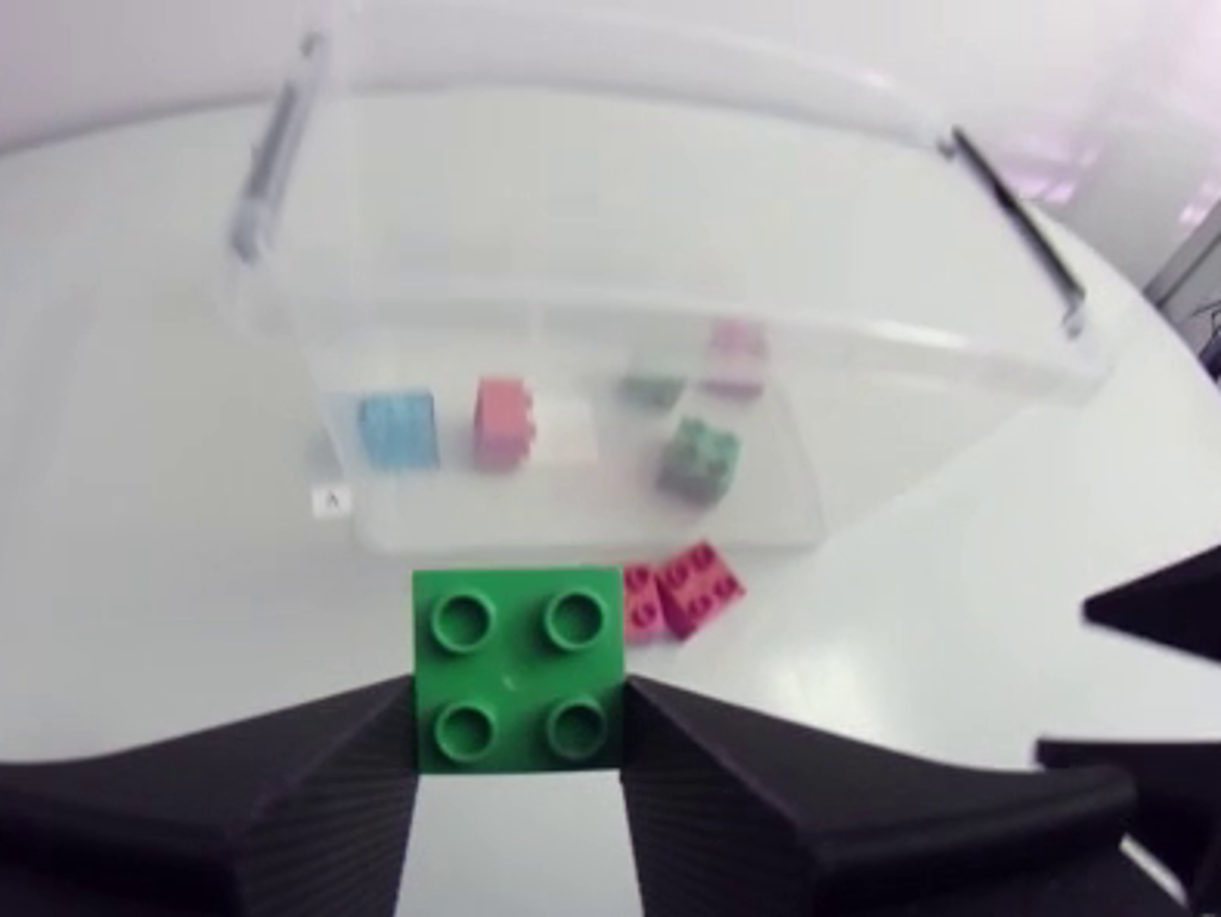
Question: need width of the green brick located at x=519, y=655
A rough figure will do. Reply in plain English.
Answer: To grasp the green brick located at x=519, y=655, the gripper must open about 3 centimetres.

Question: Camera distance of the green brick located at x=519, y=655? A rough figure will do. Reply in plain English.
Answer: The distance between the lens and the green brick located at x=519, y=655 is 10 centimetres.

